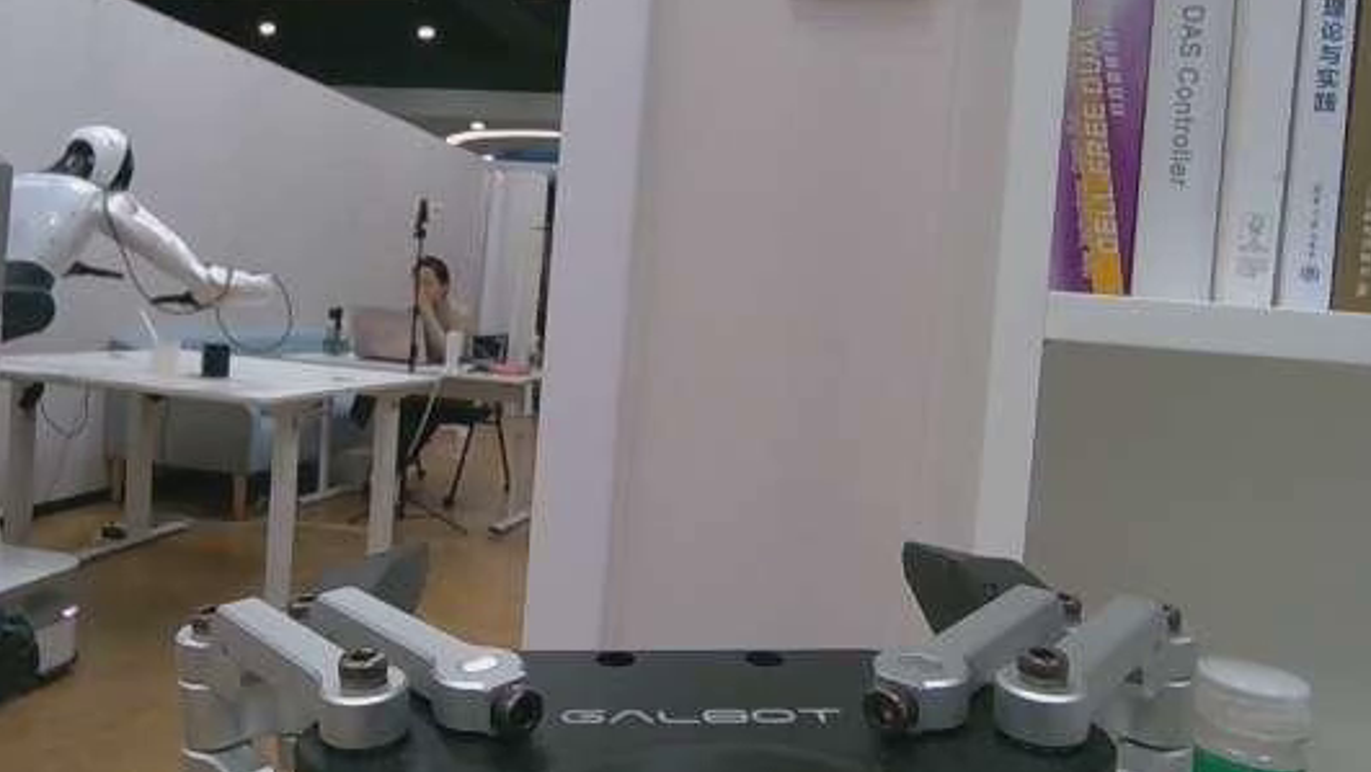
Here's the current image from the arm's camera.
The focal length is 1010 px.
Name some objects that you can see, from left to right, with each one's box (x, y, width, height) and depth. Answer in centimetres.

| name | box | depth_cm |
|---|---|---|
| white table | [0, 351, 434, 256] | 288.4 |
| blue sofa | [103, 328, 266, 191] | 398.1 |
| white table | [287, 354, 255, 196] | 408.2 |
| laptop | [349, 307, 64, 57] | 425.1 |

